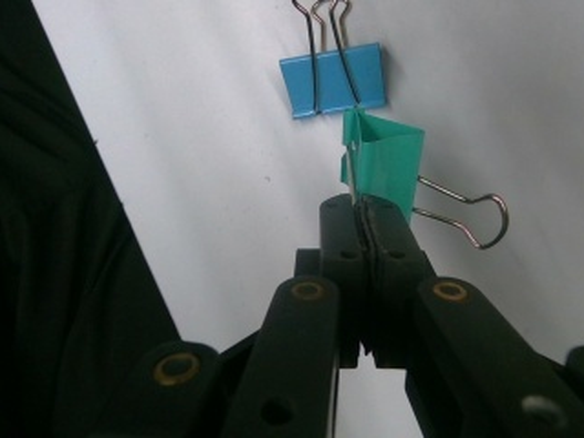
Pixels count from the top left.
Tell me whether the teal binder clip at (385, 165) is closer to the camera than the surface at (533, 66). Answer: Yep
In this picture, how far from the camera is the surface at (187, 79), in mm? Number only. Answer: 202
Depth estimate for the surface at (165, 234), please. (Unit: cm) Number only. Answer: 20.5
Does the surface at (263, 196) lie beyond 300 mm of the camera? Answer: Nope
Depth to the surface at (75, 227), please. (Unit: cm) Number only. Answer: 28.9
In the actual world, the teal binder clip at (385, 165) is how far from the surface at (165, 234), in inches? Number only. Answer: 4.9
